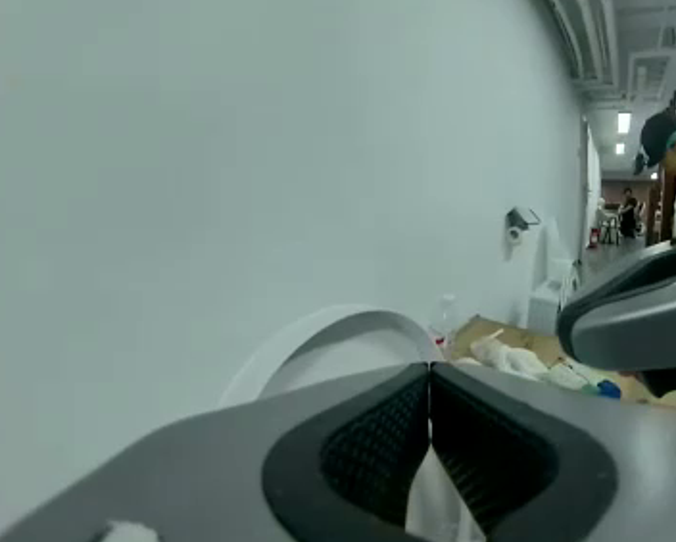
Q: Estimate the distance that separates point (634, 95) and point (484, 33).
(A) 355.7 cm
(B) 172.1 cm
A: (A) 355.7 cm
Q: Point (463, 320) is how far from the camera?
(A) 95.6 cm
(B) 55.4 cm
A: (A) 95.6 cm
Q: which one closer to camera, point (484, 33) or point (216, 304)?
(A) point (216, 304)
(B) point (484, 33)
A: (A) point (216, 304)
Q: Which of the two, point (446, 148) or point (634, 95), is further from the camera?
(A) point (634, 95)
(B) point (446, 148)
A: (A) point (634, 95)
